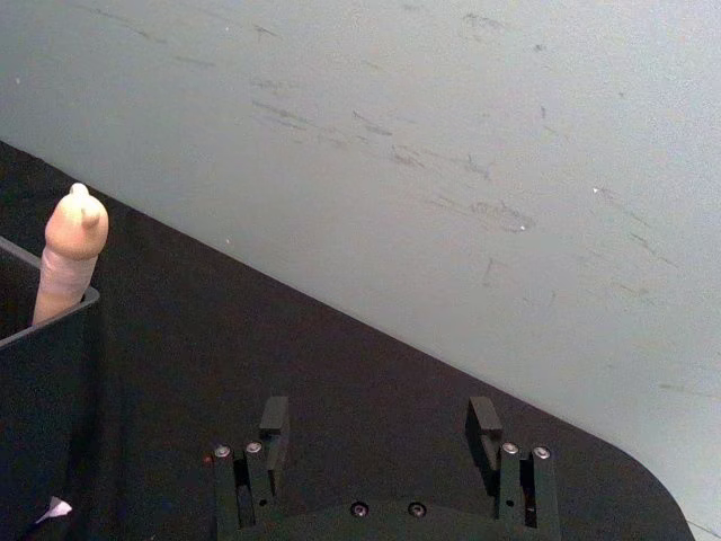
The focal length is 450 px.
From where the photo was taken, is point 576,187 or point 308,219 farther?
point 308,219

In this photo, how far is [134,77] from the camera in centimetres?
43.9

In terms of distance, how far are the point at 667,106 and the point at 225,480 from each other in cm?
37.3

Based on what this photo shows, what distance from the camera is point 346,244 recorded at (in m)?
0.434

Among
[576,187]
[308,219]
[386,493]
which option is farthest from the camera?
[308,219]

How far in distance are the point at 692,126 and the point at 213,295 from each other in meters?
0.401

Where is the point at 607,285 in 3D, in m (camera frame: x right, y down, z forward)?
(0.213, 0.013, 0.376)

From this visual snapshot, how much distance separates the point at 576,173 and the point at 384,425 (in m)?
0.250

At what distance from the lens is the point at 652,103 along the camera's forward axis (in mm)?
322

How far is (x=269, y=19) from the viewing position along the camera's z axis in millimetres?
382

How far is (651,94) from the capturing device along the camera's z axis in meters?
0.320

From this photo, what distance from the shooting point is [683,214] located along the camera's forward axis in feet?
1.118

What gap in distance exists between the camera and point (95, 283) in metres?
0.358

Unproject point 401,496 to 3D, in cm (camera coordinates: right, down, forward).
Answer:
(2.9, 15.0, 29.3)

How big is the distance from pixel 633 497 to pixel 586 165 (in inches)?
10.80

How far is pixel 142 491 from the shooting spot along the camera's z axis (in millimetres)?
240

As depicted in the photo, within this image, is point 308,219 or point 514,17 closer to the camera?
point 514,17

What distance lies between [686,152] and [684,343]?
16.0 centimetres

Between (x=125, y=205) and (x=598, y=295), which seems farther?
(x=125, y=205)

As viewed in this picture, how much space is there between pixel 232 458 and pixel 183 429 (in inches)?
6.65

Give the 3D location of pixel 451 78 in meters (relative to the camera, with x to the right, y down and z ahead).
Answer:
(0.075, -0.155, 0.356)

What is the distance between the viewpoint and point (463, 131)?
0.367 metres

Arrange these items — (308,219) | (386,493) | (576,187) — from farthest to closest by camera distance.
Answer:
(308,219), (576,187), (386,493)
